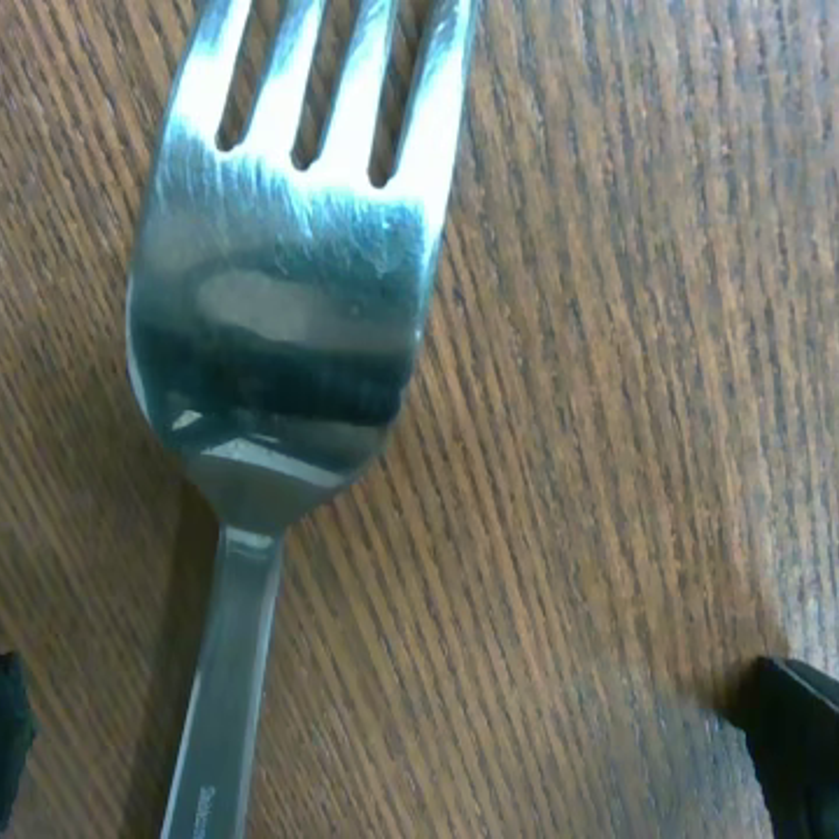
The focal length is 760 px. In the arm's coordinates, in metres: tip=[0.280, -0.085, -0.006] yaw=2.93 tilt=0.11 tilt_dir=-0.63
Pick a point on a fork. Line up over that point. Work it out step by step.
Fork: at (285, 252)
Where the gripper would land: (383, 660)
Error right in the picture ≈ -0.010 m
Error up in the picture ≈ 0.054 m
Picture right, in the arm's axes = (cos(yaw), sin(yaw)) = (cos(2.93), sin(2.93)) = (-0.978, 0.210)
Picture up, in the arm's axes = (-sin(yaw), cos(yaw)) = (-0.210, -0.978)
Move = error right × picture right + error up × picture up = -0.010 × (-0.978, 0.210) + 0.054 × (-0.210, -0.978) = (-0.002, -0.055) m
Goal = tip + move = (0.280, -0.085) + (-0.002, -0.055) = (0.278, -0.140) m
Distance to move = √((-0.002)² + (-0.055)²) = 0.055 m
Lined up before the move (within 0.02 m)? 0.055 ≥ 0.02, so no
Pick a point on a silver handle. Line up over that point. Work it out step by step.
Silver handle: at (213, 770)
Where the gripper would land: (383, 660)
Error right in the picture ≈ -0.023 m
Error up in the picture ≈ -0.016 m
Picture right, in the arm's axes = (cos(yaw), sin(yaw)) = (cos(2.93), sin(2.93)) = (-0.978, 0.210)
Picture up, in the arm's axes = (-sin(yaw), cos(yaw)) = (-0.210, -0.978)
Move = error right × picture right + error up × picture up = -0.023 × (-0.978, 0.210) + (-0.016) × (-0.210, -0.978) = (0.026, 0.011) m
Goal = tip + move = (0.280, -0.085) + (0.026, 0.011) = (0.306, -0.074) m
Distance to move = √(0.026² + 0.011²) = 0.028 m
Lined up before the move (within 0.02 m)? 0.028 ≥ 0.02, so no
